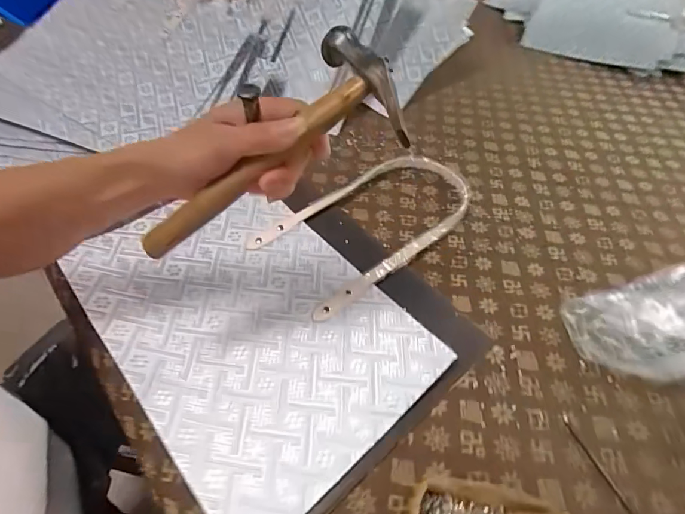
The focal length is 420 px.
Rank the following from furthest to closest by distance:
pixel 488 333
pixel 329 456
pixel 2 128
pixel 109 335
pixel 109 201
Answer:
1. pixel 2 128
2. pixel 488 333
3. pixel 109 335
4. pixel 329 456
5. pixel 109 201

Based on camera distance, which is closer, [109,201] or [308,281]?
[109,201]

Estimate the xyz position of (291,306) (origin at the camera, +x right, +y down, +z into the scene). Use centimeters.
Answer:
(-5.8, 5.7, 48.0)

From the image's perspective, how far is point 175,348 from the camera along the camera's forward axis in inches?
17.28

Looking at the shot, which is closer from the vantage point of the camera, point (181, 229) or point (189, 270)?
point (181, 229)

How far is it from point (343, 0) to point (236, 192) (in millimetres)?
475

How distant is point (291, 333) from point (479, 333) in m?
0.213

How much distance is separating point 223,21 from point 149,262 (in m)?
0.396

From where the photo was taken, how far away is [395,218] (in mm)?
594

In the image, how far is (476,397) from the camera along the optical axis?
1.441ft

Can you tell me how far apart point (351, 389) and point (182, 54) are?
0.543m

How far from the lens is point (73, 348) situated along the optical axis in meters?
0.544

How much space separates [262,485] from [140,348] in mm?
184

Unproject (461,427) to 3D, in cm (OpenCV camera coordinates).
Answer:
(11.8, 16.9, 42.1)

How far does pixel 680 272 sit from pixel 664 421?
0.191 metres

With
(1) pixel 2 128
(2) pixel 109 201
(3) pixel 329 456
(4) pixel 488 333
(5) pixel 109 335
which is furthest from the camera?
(1) pixel 2 128

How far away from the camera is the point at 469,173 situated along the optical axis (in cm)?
66.9

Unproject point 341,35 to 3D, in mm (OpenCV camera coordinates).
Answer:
(-1, -179, 342)

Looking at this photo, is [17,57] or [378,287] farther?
[17,57]

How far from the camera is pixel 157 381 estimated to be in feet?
1.347

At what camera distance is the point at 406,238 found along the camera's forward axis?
22.47 inches

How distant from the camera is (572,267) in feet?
1.817

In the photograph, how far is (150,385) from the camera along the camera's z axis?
40.6cm
